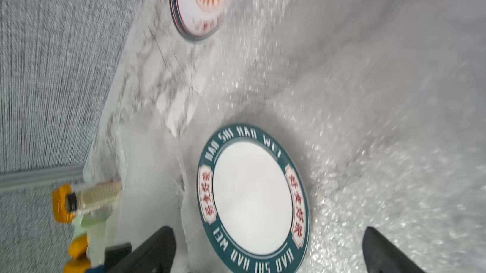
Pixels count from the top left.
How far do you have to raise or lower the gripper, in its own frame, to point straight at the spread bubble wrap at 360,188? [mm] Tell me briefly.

Go 38 millimeters down.

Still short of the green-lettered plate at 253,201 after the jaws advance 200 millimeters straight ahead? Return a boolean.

false

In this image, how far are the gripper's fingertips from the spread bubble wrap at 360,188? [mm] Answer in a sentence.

The separation between the fingertips and the spread bubble wrap at 360,188 measures 118 millimeters.

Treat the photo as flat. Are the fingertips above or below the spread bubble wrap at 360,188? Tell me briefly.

The fingertips appear below the spread bubble wrap at 360,188 in the photo.

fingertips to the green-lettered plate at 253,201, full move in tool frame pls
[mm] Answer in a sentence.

It's 22 millimeters to the left, 105 millimeters down and 128 millimeters forward in the gripper's frame.

